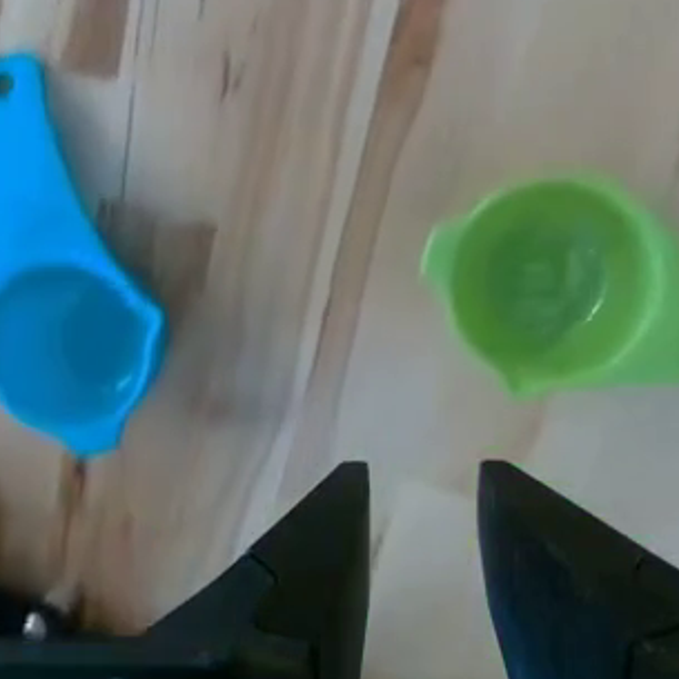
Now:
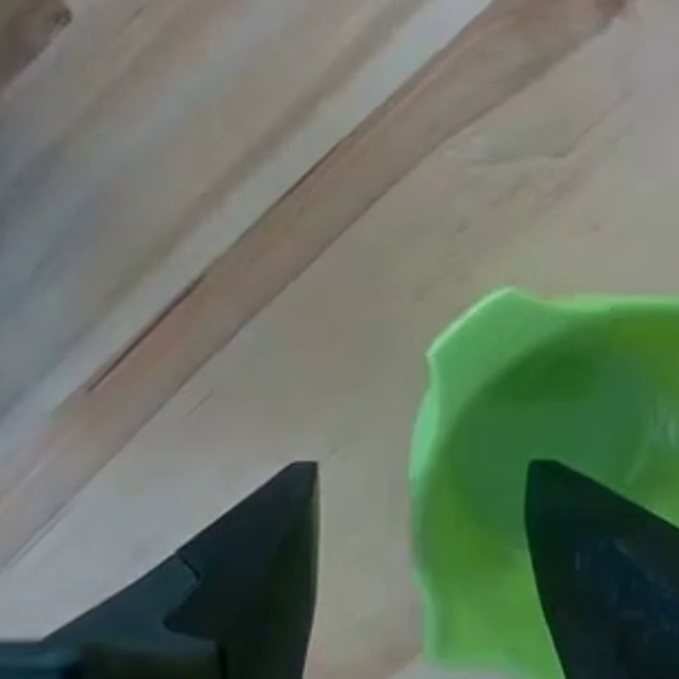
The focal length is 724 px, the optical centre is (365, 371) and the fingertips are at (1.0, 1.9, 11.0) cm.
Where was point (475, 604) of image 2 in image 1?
[529, 365]
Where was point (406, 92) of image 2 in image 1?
[366, 152]
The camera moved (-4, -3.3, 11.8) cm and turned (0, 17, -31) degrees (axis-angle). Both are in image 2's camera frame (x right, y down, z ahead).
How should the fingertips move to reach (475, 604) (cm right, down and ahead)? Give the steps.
In image 1: (529, 365)
Lens distortion: small
With the camera's turn undone = (529, 365) rotated by (0, -17, 31) degrees = (302, 392)
Parallax in y = 392 - 604 = -212 px
Pixels from centre = 392 - 371 = 21 px
Depth = (focal length * move down - pixels from centre * move ahead) / parallax = (724 * (-3.3) - 21 * 11.8) / (-212) = (-2389.2 - 247.8) / (-212) = -2637 / (-212) = 12.4 cm
Right of the camera = (x - centre x) * depth / focal length = (475 - 365) * 12.4 / 724 = 1.9 cm
Down from the camera = (y - centre y) * depth / focal length = (604 - 371) * 12.4 / 724 = 4.0 cm
From the fingertips = (right, down, depth) - fingertips = (1.9, 4.0, 12.4) - (1.0, 1.9, 11.0) = (0.9, 2.1, 1.4) cm
Would the fingertips close on that exact spot? no
